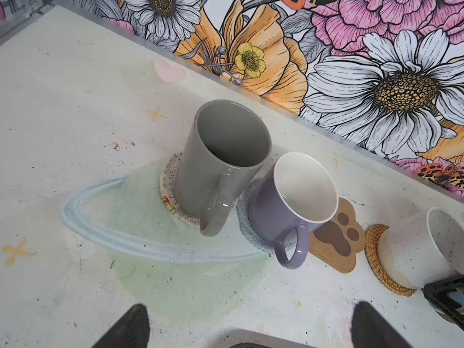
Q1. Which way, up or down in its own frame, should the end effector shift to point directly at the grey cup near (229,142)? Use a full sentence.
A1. In the end effector's frame, the vertical direction toward the grey cup near (229,142) is down.

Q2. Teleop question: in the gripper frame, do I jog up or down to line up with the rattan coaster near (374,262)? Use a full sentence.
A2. For pointing at the rattan coaster near (374,262), the required vertical shift in the tool frame is down.

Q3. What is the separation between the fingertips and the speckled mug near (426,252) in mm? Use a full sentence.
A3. Right now, the speckled mug near (426,252) is 331 millimetres from the gripper tips.

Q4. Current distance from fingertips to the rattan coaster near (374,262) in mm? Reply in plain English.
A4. Distance from the fingertips to the rattan coaster near (374,262): 375 millimetres.

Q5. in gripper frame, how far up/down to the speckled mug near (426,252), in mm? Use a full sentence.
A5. The up/down move of the end effector in its own frame that lines it up with the speckled mug near (426,252) is 149 millimetres down.

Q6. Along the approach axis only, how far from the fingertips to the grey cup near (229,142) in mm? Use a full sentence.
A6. For the fingertips to be even with the grey cup near (229,142), the arm must advance 229 millimetres.

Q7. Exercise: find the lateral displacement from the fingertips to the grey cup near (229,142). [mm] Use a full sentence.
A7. Relative to the jaws, the side-to-side position of the grey cup near (229,142) is 24 millimetres to the left.

